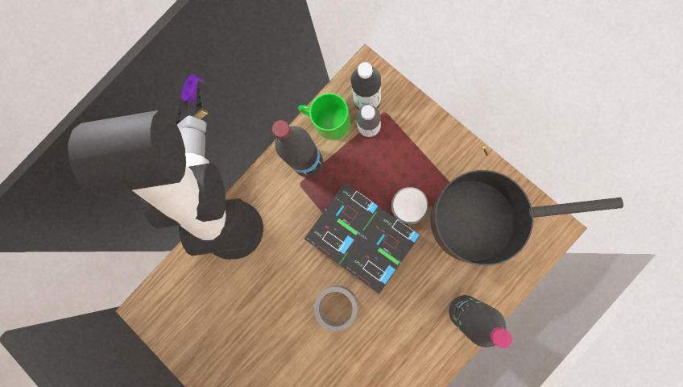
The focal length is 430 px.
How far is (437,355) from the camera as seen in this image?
98.4cm

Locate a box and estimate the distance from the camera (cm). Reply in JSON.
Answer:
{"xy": [362, 238], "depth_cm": 97.6}

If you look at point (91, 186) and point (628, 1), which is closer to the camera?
point (91, 186)

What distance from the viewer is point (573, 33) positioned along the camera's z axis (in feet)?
6.021

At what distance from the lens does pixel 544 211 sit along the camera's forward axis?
2.913 feet

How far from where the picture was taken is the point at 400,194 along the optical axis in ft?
3.286

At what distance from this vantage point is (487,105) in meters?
1.828

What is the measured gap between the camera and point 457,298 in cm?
97.5

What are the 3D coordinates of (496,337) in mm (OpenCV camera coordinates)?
(249, 231, 694)

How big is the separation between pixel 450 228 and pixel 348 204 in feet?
0.813

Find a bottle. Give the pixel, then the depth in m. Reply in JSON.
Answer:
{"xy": [479, 322], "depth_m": 0.774}

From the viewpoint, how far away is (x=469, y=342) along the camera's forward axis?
0.981 meters

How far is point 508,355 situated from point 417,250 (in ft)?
1.210

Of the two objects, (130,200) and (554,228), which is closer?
(554,228)

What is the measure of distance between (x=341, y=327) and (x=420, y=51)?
1345 mm

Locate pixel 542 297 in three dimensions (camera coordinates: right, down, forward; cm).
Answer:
(55.1, 28.4, 118.5)

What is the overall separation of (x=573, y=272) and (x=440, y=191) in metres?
0.446

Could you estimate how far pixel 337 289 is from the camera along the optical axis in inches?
38.38

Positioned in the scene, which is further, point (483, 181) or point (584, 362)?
point (584, 362)
